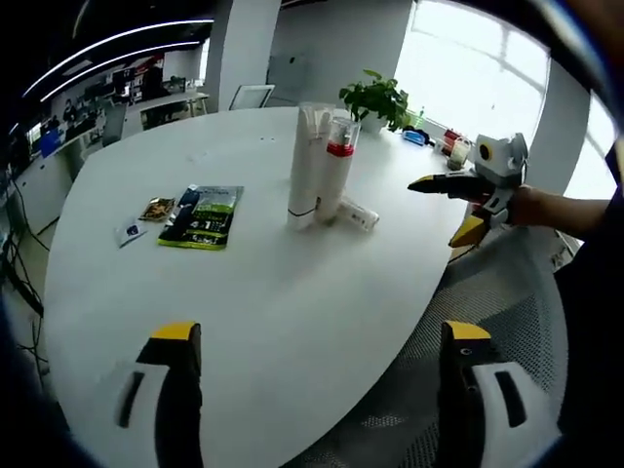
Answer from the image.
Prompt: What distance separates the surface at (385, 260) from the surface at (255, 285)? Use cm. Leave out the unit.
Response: 19.5

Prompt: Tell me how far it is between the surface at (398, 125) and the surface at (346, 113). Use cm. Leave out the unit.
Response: 56.8

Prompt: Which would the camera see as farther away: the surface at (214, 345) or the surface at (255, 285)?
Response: surface at (255, 285)

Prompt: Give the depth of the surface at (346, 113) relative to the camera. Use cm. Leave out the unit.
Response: 134.6

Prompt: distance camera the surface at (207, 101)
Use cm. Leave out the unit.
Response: 224.0

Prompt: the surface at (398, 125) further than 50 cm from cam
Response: yes

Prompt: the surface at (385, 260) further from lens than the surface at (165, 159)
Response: no

